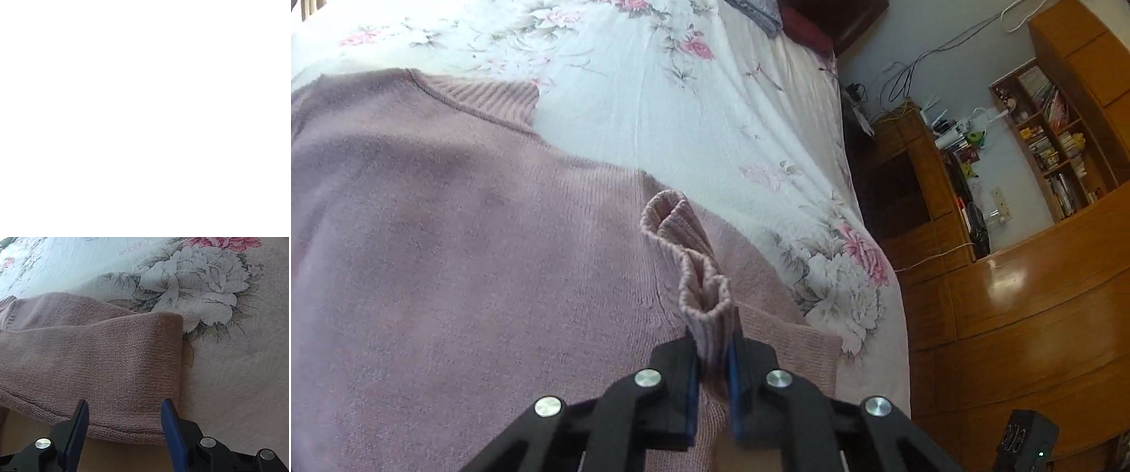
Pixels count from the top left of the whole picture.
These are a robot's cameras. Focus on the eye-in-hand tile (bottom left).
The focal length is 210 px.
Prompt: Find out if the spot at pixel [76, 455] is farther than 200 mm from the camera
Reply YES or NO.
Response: NO

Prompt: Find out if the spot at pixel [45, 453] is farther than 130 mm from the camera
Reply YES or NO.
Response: NO

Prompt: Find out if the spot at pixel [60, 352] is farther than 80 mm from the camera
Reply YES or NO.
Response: YES

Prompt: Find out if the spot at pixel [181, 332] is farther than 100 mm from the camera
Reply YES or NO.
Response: YES

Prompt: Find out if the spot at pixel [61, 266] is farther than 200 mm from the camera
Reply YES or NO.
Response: YES

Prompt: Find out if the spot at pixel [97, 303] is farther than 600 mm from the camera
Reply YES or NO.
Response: NO

